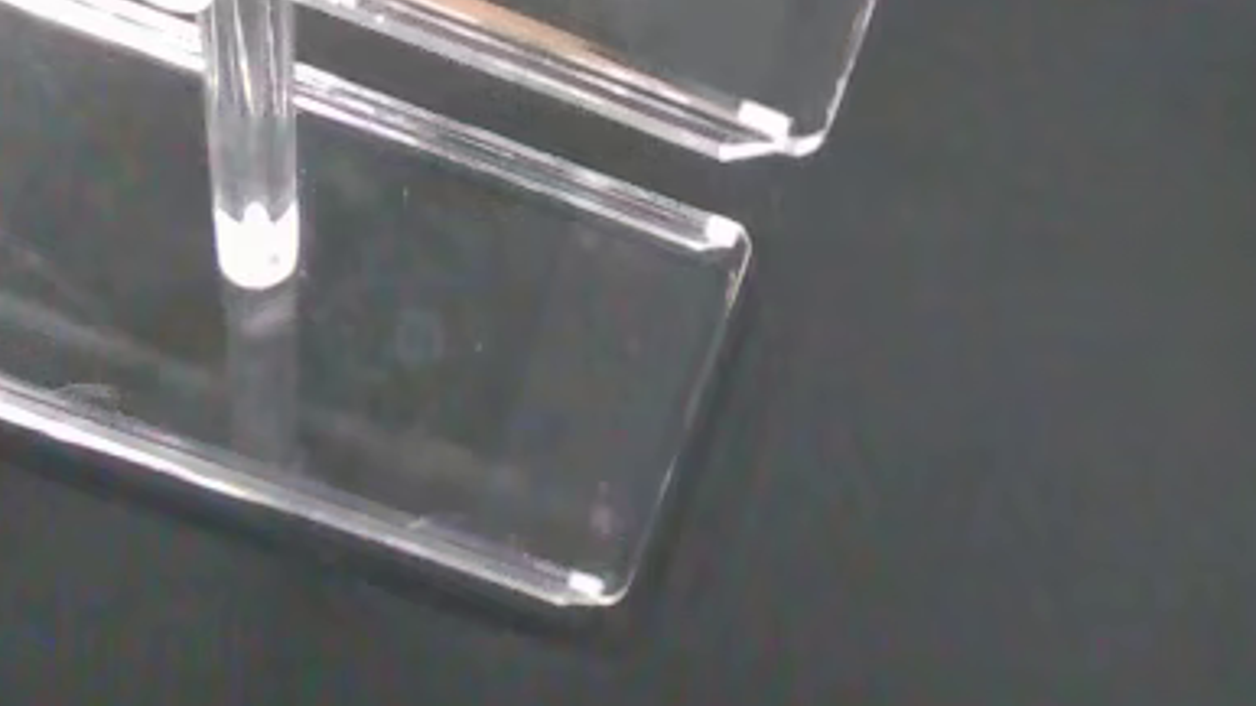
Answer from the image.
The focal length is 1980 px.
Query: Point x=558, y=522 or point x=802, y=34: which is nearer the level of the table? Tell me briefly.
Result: Point x=558, y=522 is lower.
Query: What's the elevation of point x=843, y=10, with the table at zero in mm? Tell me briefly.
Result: Its height is 185 mm.
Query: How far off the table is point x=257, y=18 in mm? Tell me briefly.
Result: It's 109 mm up.
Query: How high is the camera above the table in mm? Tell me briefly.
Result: The camera is at 411 mm.
